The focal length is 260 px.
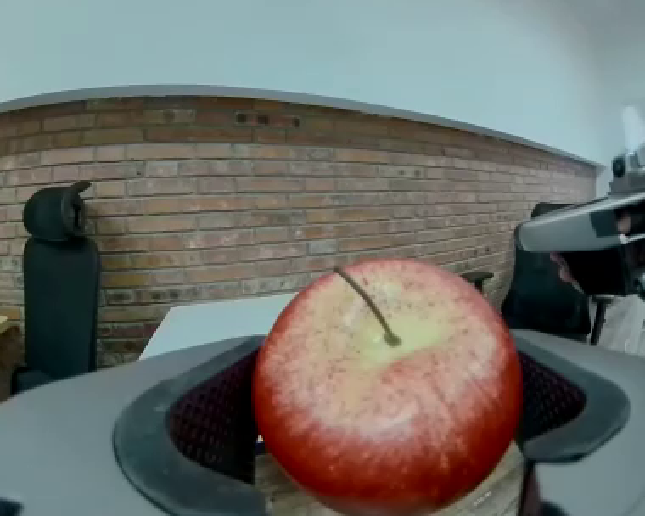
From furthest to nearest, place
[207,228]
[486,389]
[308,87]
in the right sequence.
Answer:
[207,228] → [308,87] → [486,389]

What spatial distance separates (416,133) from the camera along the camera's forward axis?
0.96 meters

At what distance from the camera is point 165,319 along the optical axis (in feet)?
2.45

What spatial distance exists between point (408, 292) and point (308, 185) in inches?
33.65

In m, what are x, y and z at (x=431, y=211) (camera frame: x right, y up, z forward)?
(0.483, 0.204, 1.053)

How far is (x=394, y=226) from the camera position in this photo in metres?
1.01

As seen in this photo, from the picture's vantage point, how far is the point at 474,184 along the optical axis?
110.2 centimetres

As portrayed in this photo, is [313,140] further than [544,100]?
No

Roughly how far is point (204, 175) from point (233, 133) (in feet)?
0.54

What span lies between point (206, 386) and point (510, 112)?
1.48 m

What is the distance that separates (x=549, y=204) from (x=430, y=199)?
0.82 metres

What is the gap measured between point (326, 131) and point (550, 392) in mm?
949

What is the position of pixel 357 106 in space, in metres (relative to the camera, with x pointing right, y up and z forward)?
(0.101, 0.521, 0.782)

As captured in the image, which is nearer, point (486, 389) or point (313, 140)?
point (486, 389)

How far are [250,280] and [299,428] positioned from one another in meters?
0.85

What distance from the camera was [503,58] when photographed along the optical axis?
0.83m

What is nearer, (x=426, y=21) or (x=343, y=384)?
(x=343, y=384)

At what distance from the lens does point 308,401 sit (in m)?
0.07

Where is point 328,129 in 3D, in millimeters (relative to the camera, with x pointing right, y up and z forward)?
(7, 461, 862)

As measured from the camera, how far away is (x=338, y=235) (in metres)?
0.95

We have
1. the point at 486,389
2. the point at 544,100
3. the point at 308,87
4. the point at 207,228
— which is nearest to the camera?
the point at 486,389

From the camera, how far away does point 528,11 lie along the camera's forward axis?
30.23 inches

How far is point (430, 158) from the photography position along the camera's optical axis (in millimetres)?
1001
